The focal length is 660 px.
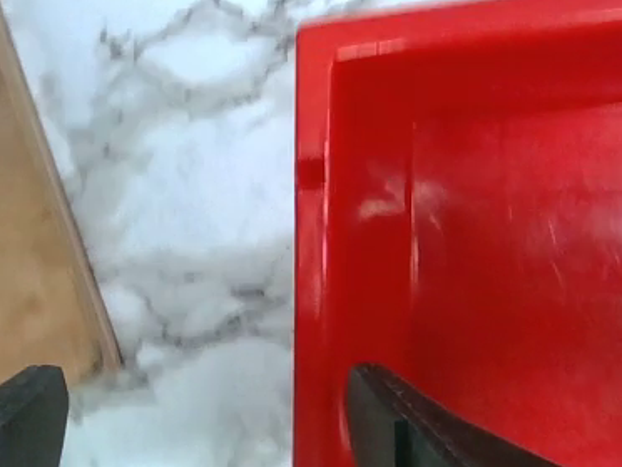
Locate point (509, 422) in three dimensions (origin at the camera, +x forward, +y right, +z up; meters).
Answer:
(0.213, 0.063, -0.061)

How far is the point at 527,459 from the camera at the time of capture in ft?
0.30

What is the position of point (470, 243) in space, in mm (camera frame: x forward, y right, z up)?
(219, 51, -4)

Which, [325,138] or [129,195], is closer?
[325,138]

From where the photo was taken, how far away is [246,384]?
24.6cm

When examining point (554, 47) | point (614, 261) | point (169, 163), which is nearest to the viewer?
point (554, 47)

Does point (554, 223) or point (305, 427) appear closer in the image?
point (305, 427)

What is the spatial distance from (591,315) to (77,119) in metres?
0.21

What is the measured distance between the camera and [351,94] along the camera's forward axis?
0.520 ft

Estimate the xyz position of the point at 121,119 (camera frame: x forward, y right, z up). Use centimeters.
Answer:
(26.7, -7.8, 4.7)

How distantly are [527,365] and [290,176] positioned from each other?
10.2 centimetres

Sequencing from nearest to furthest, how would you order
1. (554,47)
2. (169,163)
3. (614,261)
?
(554,47) → (614,261) → (169,163)

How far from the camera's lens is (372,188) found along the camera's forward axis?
182 mm

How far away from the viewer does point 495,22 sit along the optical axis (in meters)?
0.14

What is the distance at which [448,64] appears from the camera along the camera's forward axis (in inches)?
6.16

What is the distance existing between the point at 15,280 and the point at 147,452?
0.306 ft

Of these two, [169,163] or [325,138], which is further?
[169,163]

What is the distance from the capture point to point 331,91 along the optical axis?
0.507 ft

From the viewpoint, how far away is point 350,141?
163 millimetres

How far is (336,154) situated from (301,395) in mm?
57

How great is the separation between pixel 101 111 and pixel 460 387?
7.00 inches

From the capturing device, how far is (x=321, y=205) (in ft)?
0.51

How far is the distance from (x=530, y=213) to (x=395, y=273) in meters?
0.04
